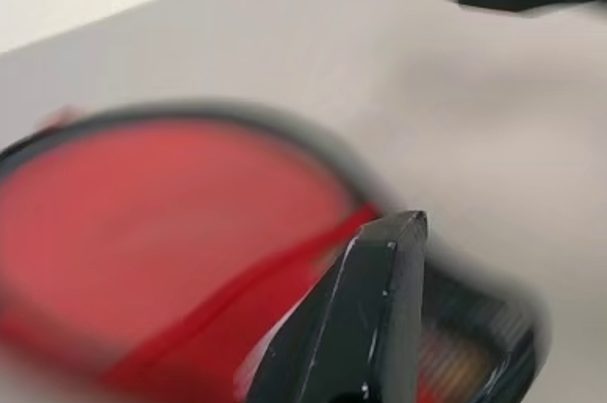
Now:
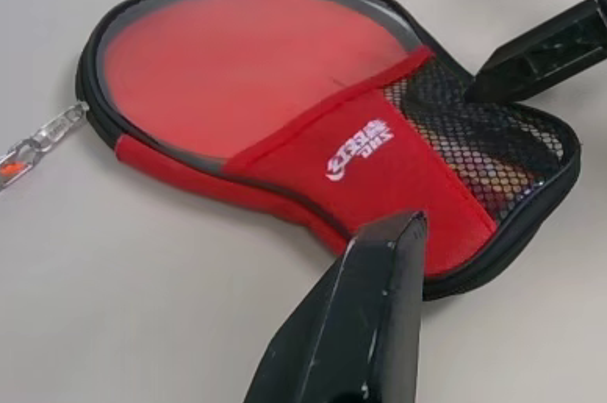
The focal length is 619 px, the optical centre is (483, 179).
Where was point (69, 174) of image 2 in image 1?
out of view
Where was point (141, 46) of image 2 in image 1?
[37, 194]
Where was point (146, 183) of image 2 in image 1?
[25, 373]
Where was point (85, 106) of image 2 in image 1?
out of view
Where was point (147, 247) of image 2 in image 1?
out of view
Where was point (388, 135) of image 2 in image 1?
hidden
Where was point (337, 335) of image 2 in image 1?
on the gripper
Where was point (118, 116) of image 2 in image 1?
out of view
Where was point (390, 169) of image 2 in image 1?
hidden
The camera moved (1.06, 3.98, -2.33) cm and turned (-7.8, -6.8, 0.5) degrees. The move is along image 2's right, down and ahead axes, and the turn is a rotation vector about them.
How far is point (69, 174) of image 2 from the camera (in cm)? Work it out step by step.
In image 1: out of view, so can't triangulate
Estimated depth ≈ 27.8 cm
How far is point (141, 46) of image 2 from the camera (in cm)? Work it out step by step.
In image 1: (37, 194)
Lens distortion: too large to triangulate
Estimated depth ≈ 32.4 cm
